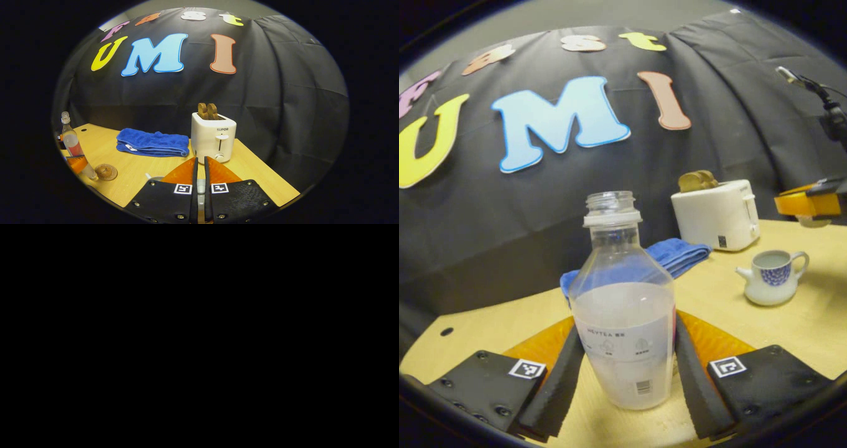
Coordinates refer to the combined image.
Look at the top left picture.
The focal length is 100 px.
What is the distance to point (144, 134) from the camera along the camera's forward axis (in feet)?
1.455

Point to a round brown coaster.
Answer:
(105,172)

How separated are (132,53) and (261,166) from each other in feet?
2.760

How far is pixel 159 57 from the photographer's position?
1.304 feet

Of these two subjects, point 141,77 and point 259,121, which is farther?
point 259,121

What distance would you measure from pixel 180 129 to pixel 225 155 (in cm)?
29.2

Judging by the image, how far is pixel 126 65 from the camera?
14.69 inches

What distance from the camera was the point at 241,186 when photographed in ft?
0.183

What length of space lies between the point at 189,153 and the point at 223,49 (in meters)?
0.638

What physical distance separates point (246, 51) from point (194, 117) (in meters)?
0.592

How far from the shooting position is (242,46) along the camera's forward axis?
1.514 feet

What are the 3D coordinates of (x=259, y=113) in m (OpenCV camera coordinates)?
(0.338, -0.012, 0.495)

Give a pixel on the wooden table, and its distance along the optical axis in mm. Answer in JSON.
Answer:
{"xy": [137, 168], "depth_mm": 224}

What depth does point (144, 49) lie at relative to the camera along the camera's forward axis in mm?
371

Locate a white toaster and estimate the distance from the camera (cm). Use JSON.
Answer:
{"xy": [213, 140], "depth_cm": 27.1}

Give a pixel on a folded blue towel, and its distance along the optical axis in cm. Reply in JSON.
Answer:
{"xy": [152, 143], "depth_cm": 36.3}

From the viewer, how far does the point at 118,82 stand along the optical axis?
0.388 meters

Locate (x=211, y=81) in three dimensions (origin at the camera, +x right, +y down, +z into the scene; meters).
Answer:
(0.061, -0.193, 0.481)

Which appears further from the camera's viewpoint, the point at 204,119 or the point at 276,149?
the point at 276,149

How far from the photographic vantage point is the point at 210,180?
76 mm

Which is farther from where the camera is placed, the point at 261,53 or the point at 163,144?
the point at 261,53
